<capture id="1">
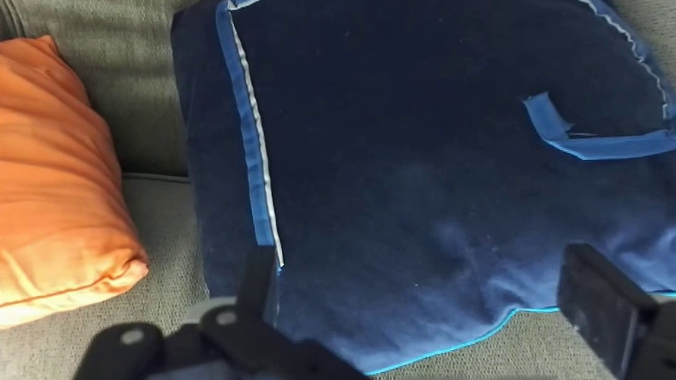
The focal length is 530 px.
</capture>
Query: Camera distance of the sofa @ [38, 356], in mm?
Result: 503
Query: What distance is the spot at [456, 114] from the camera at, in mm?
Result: 362
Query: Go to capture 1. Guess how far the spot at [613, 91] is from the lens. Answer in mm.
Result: 351
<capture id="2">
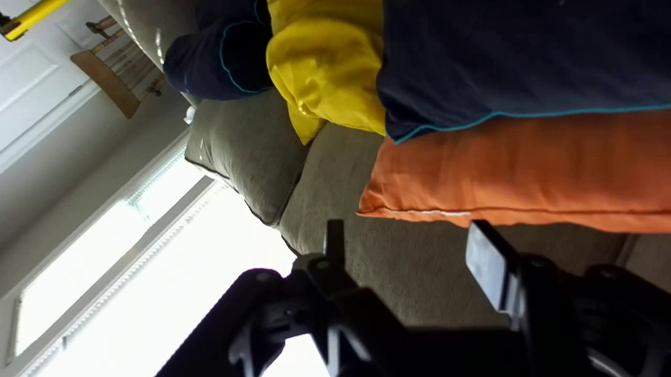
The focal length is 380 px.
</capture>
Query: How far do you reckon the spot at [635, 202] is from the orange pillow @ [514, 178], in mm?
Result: 71
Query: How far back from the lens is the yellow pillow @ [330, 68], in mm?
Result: 540
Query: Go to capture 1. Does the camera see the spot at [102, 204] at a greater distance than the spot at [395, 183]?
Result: Yes
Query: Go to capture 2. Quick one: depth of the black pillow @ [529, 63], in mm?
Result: 212
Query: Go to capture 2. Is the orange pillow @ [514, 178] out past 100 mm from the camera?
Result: Yes
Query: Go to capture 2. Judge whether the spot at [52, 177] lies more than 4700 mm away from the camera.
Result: No
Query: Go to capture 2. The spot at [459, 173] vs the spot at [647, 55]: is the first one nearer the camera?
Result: No
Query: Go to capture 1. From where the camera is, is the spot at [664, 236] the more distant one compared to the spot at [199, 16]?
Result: No
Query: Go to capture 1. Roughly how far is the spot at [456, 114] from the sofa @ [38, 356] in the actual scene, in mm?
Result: 450
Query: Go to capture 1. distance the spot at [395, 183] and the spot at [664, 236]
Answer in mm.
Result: 169
